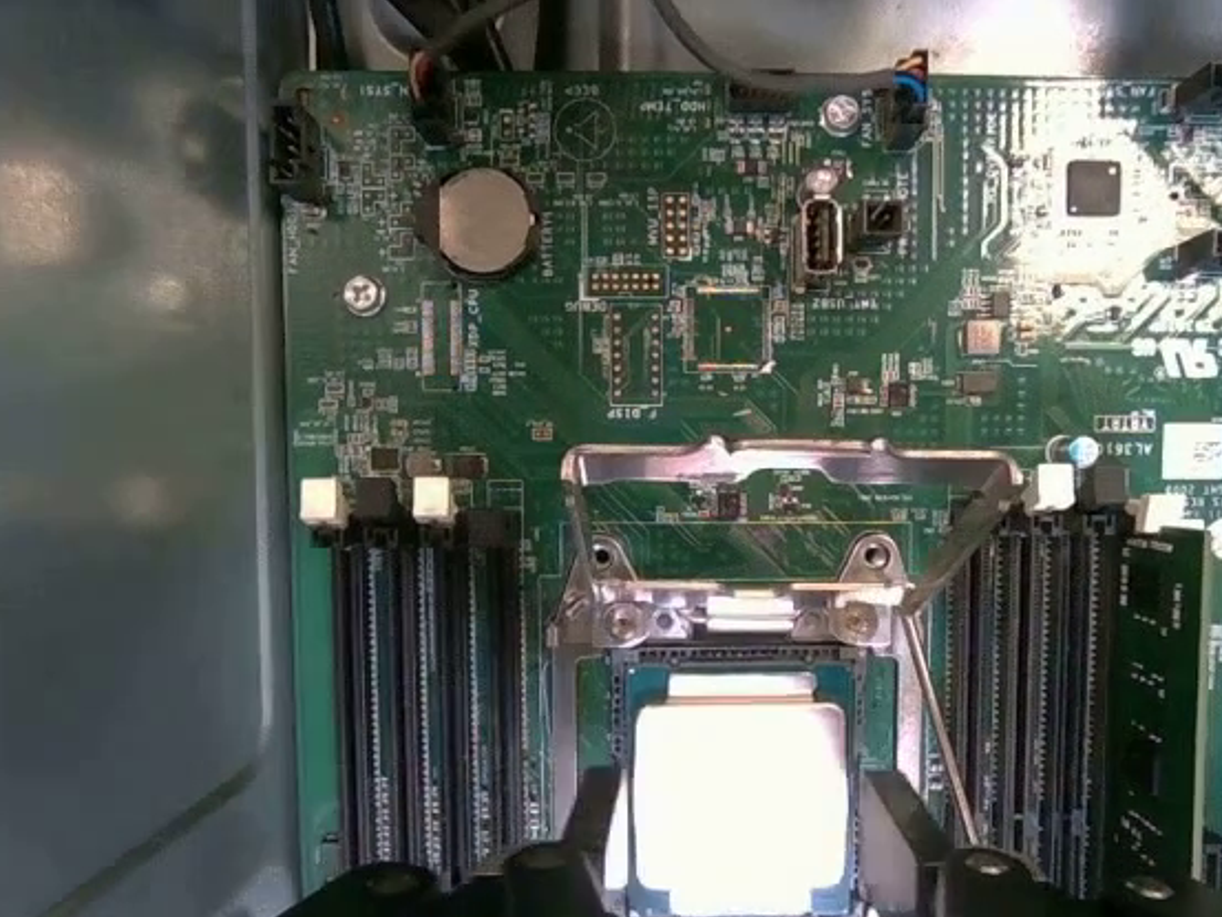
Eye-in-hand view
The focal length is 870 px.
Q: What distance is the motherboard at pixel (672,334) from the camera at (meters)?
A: 0.176 m
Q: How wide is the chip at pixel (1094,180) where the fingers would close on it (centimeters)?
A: 1.1 cm
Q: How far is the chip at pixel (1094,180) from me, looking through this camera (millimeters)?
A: 175 mm
